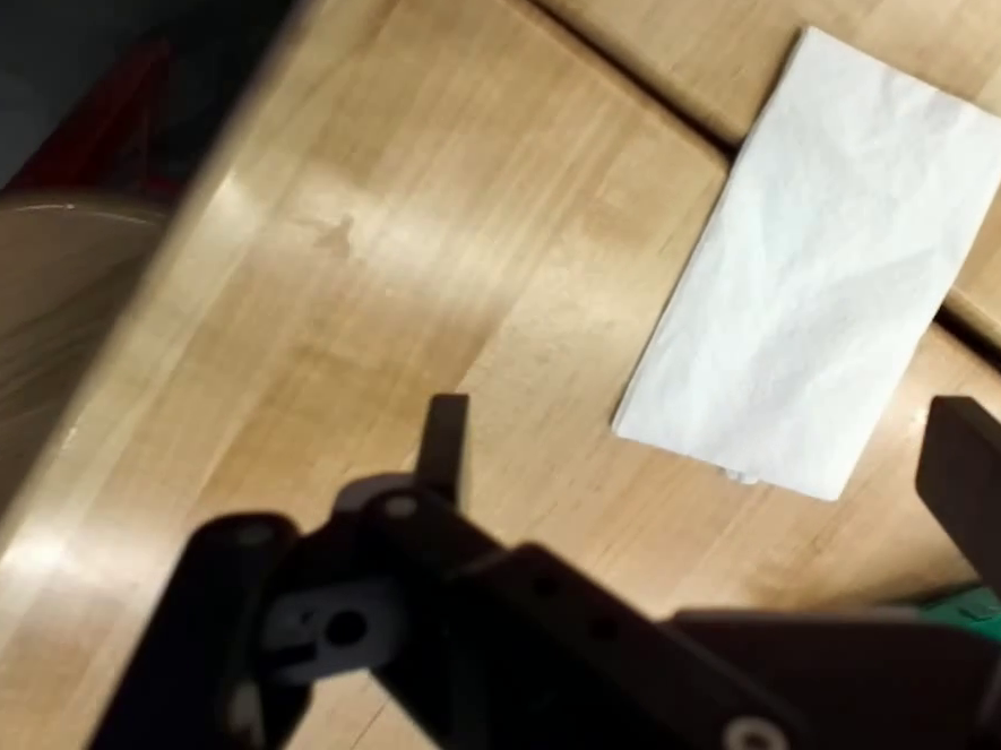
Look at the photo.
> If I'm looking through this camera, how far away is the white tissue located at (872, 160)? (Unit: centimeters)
26.8 centimeters.
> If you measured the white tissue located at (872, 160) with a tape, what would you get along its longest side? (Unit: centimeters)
14.7 centimeters.
